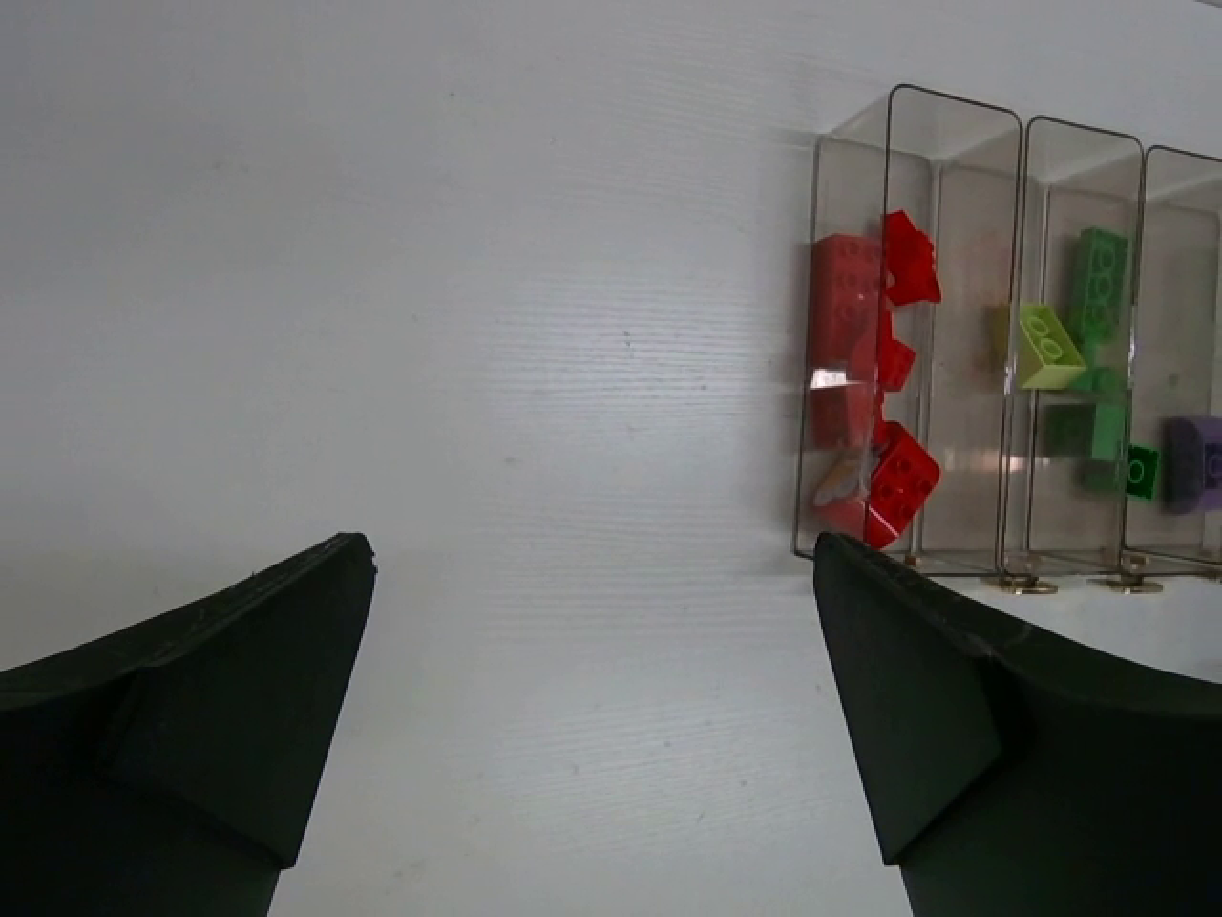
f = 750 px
(1) What's the minimum gripper opening that fits around the small red lego at pixel x=905, y=247 in inches? A rough figure will do.
Solution: 1 inch
(2) Compute the norm of the vector from the green brick at pixel x=1100, y=262 to the purple block at pixel x=1194, y=438. I need it in inches. A rough figure will do.
Solution: 5 inches
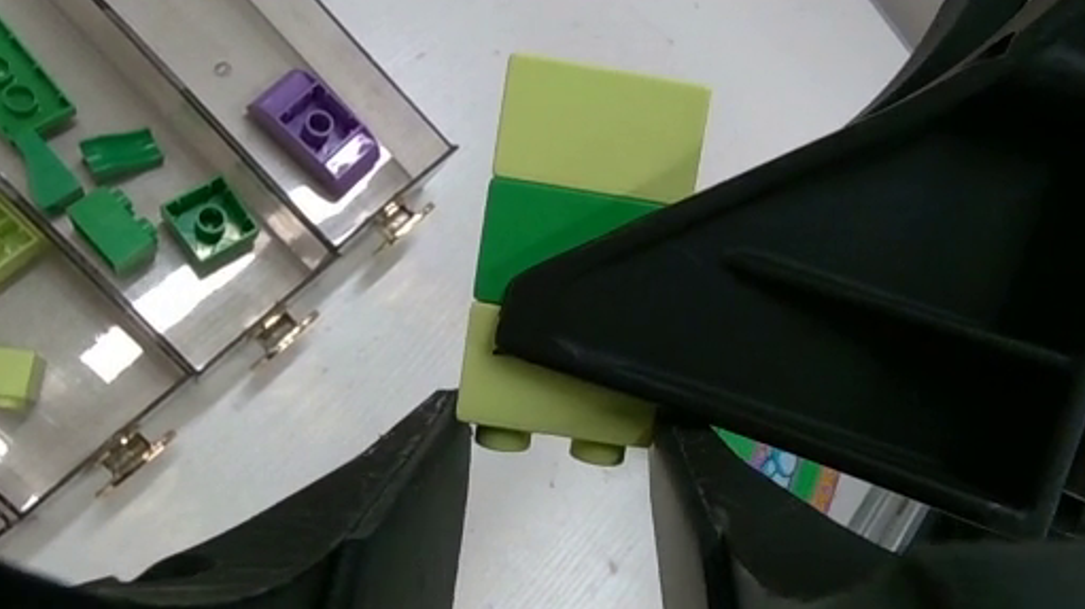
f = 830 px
(3) Compute the norm of the vector from the lime brick at pixel x=593, y=128 to the purple block at pixel x=300, y=111. I need it in inches. A rough figure will do.
Solution: 13 inches
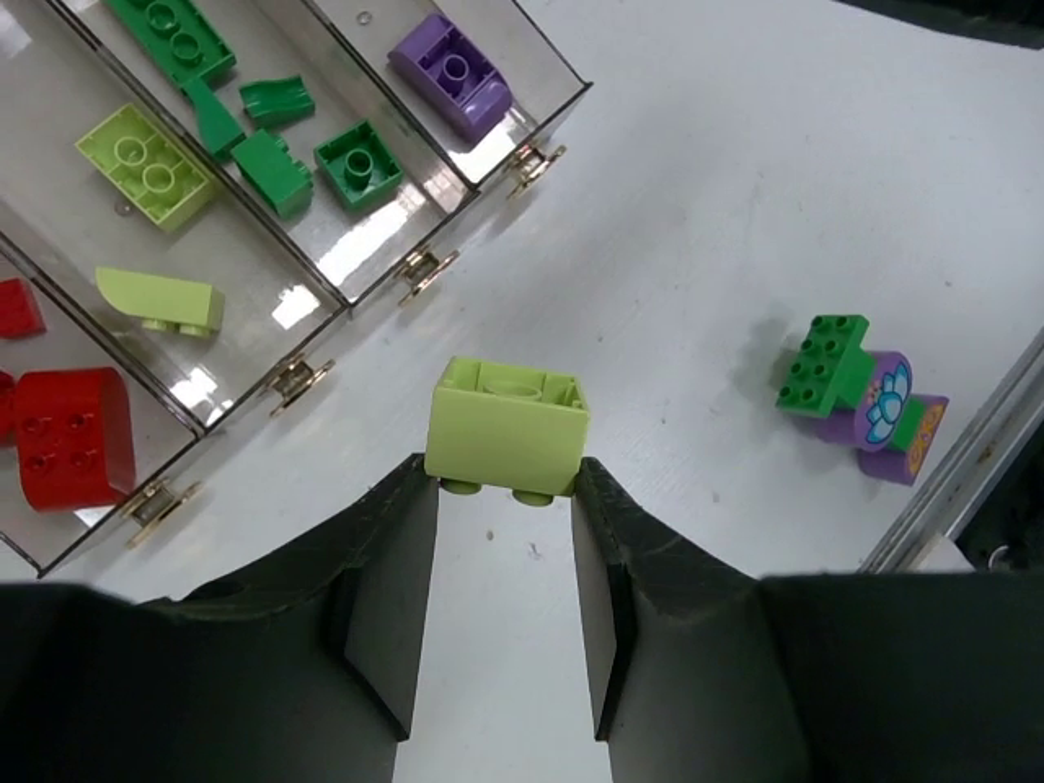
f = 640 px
(4) Compute the norm of the vector from the long green brick at pixel x=172, y=31 to the purple brick at pixel x=436, y=57. I need it in inches. A rough figure will do.
Solution: 5 inches
